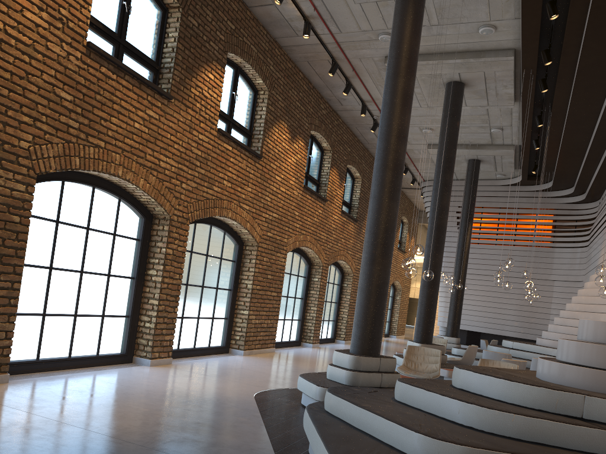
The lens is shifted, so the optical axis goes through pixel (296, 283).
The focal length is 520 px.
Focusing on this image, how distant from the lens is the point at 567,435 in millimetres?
3384

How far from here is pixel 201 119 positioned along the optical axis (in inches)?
320

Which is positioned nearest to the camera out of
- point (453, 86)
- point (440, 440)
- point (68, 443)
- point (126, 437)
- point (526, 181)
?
point (440, 440)

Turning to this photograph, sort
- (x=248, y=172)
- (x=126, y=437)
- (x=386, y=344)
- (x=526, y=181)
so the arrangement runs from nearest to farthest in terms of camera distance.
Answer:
(x=126, y=437) → (x=248, y=172) → (x=526, y=181) → (x=386, y=344)

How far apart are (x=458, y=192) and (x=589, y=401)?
1595cm

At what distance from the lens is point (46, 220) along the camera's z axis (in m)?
6.17

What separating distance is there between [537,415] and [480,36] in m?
7.62

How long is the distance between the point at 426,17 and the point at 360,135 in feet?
21.1

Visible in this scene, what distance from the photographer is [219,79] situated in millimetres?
8489

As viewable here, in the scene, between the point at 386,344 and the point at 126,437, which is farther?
the point at 386,344

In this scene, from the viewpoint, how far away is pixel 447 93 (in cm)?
1054

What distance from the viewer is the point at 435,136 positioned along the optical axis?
14.3 meters

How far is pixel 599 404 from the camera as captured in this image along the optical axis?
351 centimetres

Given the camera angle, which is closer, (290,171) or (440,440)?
(440,440)

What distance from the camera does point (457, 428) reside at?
360 centimetres

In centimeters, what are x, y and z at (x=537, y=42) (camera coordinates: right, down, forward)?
(393, -395, 854)

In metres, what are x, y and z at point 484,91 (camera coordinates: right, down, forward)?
(3.86, -3.96, 10.75)

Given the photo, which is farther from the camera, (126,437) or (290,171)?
(290,171)

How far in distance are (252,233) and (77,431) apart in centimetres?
631

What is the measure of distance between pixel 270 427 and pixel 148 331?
3.30 metres

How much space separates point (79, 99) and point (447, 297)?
1533 cm

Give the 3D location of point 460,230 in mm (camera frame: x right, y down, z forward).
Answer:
(4848, -1575, 15447)

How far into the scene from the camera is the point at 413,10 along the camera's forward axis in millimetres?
6375
